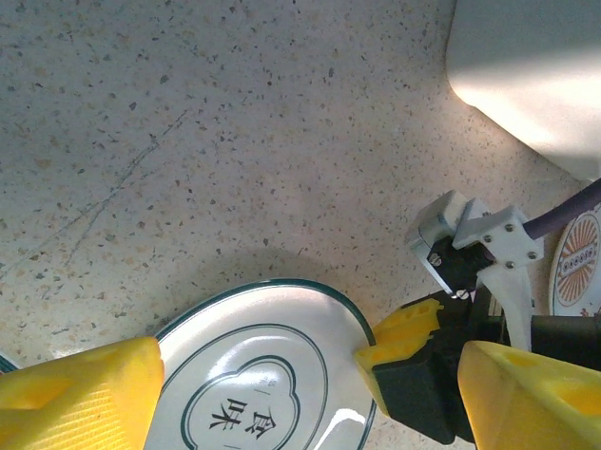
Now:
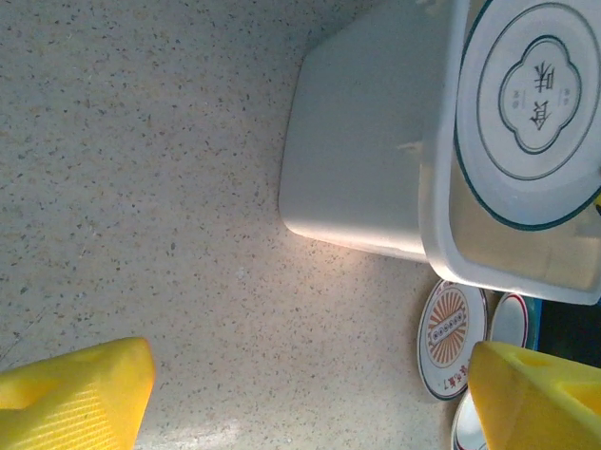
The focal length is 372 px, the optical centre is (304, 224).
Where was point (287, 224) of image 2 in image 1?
[451, 81]
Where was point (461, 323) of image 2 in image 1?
[590, 260]
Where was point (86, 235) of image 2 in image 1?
[238, 25]
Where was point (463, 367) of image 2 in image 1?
[584, 311]
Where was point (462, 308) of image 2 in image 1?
[595, 242]
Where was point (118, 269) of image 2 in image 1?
[269, 83]
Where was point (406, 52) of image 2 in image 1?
out of view
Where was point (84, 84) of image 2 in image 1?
out of view
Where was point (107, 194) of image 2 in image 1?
out of view
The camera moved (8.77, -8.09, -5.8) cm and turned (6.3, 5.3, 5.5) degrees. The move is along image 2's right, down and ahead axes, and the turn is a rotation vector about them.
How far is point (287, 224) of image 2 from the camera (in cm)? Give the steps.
In image 1: (451, 81)
Lens distortion: small
Without the rotation = (451, 81) rotated by (-6.3, -5.3, -5.5) degrees = (397, 119)
Parallax in x = 397 − 287 = 110 px
Pixels from centre = 397 − 304 = 93 px
Depth = (focal length × move right − pixels from centre × move ahead) / parallax = (372 × 8.77 − 93 × (-5.8)) / 110 = (3262.44 − (-539.4)) / 110 = 3801.84 / 110 = 34.6 cm
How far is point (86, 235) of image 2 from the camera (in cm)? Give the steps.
In image 1: (238, 25)
Lens distortion: small
Without the rotation = (238, 25) rotated by (-6.3, -5.3, -5.5) degrees = (190, 80)
Parallax in y = 80 − 235 = -155 px
Pixels from centre = 80 − 224 = -144 px
Depth = (focal length × move down − pixels from centre × move ahead) / parallax = (372 × (-8.09) − (-144) × (-5.8)) / (-155) = (-3009.48 − 835.2) / (-155) = -3844.68 / (-155) = 24.8 cm
